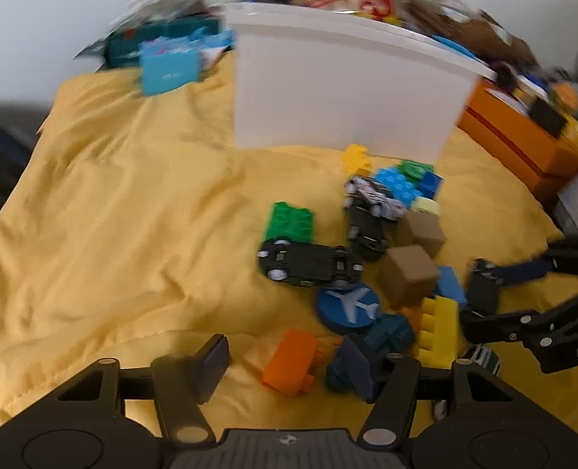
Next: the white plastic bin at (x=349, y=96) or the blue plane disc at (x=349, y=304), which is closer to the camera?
The blue plane disc.
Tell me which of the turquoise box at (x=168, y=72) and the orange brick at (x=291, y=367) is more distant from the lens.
The turquoise box.
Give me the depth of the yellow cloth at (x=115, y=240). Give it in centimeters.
20.0 cm.
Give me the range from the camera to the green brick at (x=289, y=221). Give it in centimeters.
21.6 cm.
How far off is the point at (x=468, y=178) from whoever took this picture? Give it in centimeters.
34.3 cm.
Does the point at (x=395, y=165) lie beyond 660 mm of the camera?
Nope.
